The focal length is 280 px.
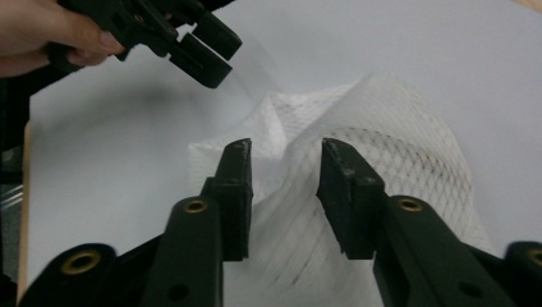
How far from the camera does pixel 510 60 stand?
9.48 inches

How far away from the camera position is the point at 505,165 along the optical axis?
0.19 metres

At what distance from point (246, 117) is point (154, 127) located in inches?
3.89

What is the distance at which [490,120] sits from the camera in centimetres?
21.3

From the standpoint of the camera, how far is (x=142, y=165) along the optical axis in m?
0.26

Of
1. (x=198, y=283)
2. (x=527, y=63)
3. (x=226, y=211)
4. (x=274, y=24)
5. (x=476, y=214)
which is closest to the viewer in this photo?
(x=198, y=283)

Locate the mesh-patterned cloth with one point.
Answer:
[358,128]

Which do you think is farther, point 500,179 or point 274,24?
point 274,24

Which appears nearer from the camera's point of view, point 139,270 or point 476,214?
point 139,270

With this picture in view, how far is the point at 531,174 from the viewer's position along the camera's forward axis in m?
0.18

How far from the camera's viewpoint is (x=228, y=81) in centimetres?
30.4

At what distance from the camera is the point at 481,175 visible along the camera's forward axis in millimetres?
192

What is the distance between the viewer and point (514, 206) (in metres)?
0.18

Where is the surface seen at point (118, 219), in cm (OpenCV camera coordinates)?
(-12.9, 5.5, 23.4)

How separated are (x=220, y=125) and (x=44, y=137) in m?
0.22

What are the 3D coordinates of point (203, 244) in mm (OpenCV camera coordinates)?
(-14, 20, 60)

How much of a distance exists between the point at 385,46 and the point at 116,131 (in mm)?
294

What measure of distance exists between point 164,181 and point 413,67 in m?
0.25
